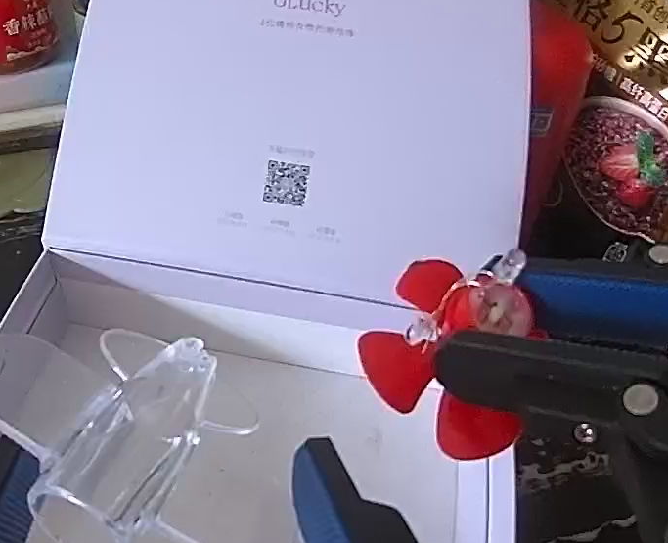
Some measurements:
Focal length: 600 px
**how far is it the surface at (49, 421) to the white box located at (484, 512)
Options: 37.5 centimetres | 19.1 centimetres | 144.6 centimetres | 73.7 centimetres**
19.1 centimetres

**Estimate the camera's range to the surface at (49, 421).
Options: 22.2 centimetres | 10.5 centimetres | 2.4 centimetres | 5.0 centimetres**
10.5 centimetres

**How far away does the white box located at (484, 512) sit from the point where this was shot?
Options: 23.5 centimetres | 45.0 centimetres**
23.5 centimetres

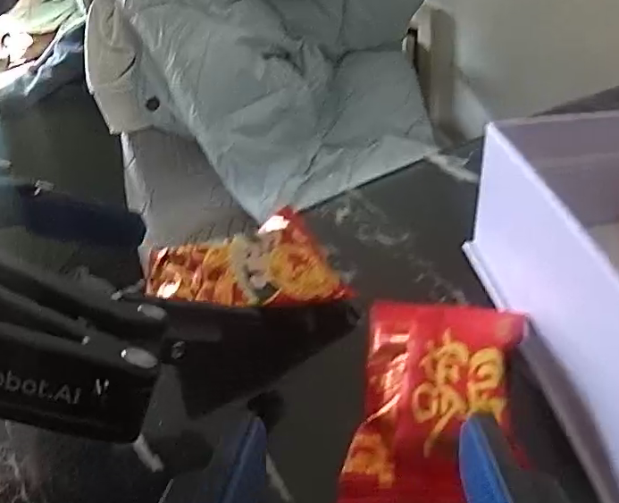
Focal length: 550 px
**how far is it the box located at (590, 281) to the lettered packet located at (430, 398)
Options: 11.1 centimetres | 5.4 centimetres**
5.4 centimetres

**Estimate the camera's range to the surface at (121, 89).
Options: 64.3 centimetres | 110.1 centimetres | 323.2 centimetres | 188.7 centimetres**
64.3 centimetres

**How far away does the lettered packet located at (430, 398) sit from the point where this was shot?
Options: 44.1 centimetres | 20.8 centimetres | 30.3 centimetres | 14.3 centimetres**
14.3 centimetres

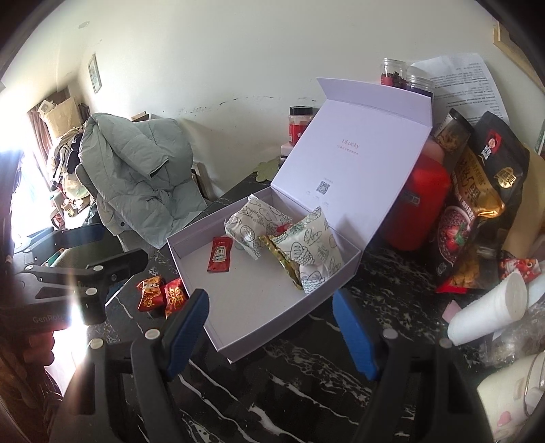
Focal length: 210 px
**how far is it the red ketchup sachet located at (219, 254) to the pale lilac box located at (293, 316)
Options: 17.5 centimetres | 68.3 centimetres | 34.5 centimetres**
17.5 centimetres

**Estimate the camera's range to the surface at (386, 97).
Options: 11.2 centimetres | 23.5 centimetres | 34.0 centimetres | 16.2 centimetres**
23.5 centimetres

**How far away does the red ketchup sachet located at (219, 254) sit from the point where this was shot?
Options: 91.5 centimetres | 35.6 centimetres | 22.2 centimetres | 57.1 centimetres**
35.6 centimetres

